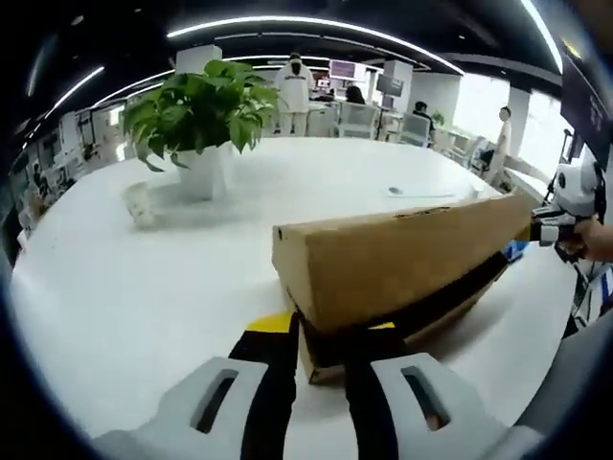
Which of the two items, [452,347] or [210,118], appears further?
[210,118]

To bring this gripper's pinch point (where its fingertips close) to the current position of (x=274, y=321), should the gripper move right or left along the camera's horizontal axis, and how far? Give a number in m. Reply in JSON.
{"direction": "left", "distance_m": 0.018}

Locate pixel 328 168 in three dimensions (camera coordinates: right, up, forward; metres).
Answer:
(0.040, 0.168, 0.614)

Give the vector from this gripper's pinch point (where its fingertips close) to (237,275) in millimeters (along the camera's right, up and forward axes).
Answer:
(-109, -26, 144)

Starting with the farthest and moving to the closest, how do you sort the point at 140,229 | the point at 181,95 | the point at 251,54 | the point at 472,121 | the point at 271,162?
the point at 251,54 → the point at 472,121 → the point at 271,162 → the point at 140,229 → the point at 181,95

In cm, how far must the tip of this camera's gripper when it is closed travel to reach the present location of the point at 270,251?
20.1

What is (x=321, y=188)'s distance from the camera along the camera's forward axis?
49.7 centimetres

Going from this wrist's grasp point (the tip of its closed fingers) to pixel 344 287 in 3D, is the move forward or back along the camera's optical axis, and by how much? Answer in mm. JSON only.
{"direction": "back", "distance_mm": 49}

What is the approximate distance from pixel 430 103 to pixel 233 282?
6.90 m

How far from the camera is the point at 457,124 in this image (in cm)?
410.8

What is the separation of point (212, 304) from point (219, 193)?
0.951 feet

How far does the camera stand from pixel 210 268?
27.1 cm

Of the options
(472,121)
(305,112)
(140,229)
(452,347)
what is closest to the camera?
(452,347)

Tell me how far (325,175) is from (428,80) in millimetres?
6911

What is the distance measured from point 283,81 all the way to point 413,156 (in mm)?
2114

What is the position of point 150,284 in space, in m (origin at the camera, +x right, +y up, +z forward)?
(-0.254, -0.096, 0.226)

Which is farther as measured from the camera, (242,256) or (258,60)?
(258,60)

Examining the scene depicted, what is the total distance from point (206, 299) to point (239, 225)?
0.16 metres

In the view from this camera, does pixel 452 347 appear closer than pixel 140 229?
Yes

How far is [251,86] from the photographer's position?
1.220 feet

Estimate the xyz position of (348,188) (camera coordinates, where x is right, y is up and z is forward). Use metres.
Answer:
(0.085, 0.087, 0.511)

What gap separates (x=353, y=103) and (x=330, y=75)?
39.44 inches

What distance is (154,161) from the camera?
0.66 meters

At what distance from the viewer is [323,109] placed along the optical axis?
106.30 inches

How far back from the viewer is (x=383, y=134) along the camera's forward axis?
142.27 inches

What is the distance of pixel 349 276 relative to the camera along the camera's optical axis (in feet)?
0.25

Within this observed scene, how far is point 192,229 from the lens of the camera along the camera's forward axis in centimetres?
33.8
